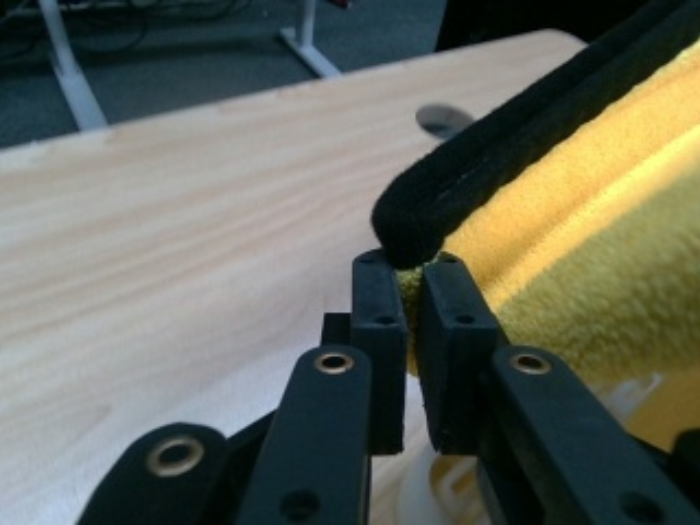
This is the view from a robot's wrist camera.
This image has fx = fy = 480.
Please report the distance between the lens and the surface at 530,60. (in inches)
17.7 in
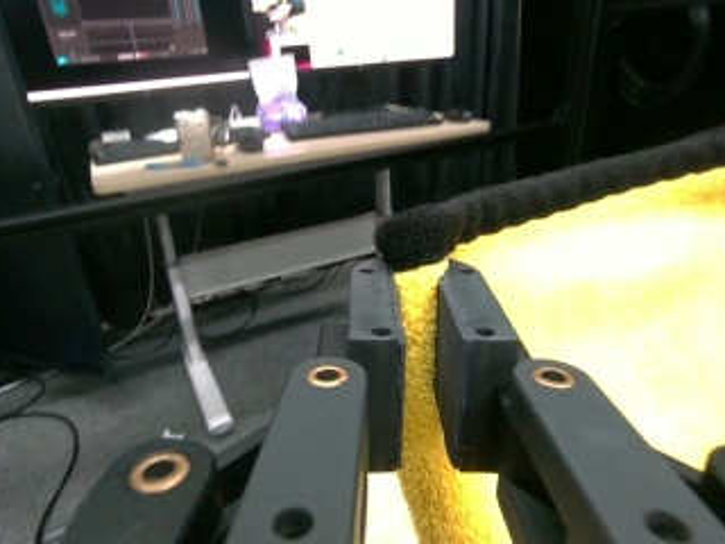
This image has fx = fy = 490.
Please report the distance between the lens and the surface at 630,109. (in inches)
52.0 in
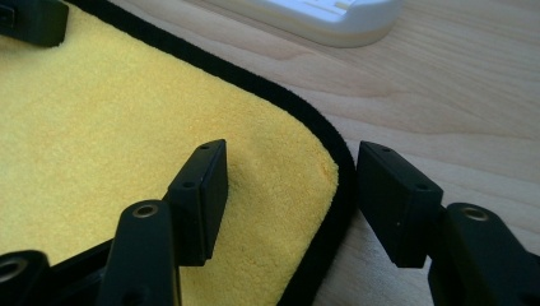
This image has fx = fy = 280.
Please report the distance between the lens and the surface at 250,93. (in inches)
5.2 in
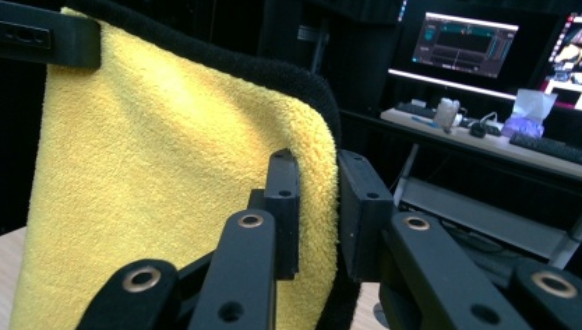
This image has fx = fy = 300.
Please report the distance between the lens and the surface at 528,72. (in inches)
50.0 in
